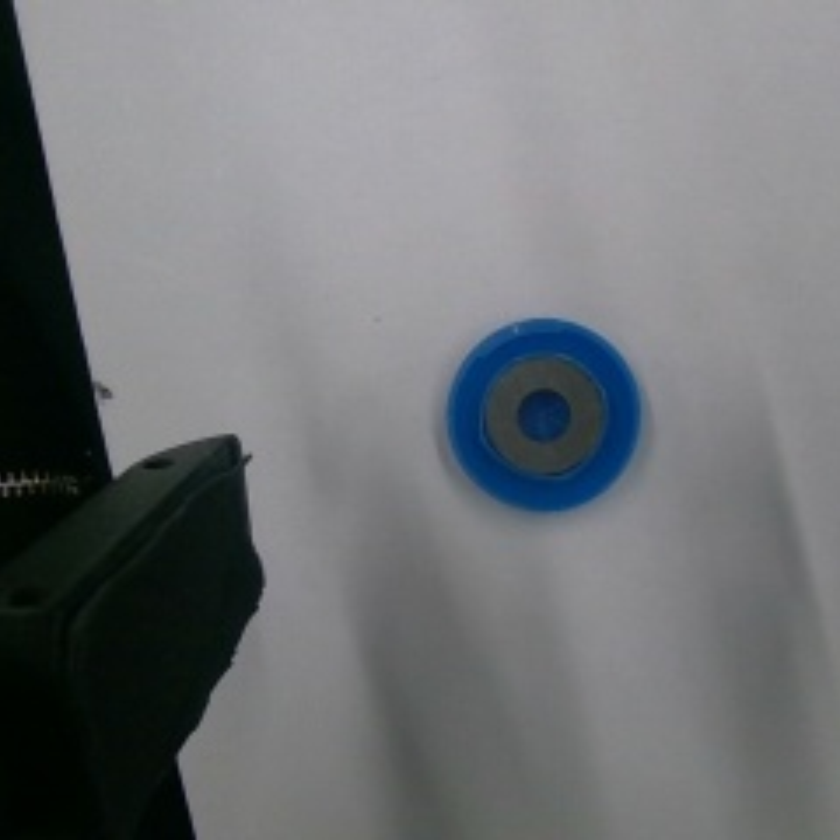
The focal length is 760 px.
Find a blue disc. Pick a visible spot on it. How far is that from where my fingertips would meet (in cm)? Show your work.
Where the fingertips would meet: at (569, 464), depth ≈ 11.2 cm
Blue disc: at (544, 393), depth ≈ 11.7 cm
Forward = object depth − fingertip depth = 11.7 − 11.2 = 0.5 cm
Right of the fingertips ≈ -0.4 cm
Down from the fingertips ≈ -1.0 cm
Total distance = √(forward² + right² + down²) = √(0.5² + (-0.4)² + (-1.0)²) = 1.2 cm
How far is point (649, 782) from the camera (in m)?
0.121
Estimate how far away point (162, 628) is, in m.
0.072
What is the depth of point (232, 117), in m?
0.126
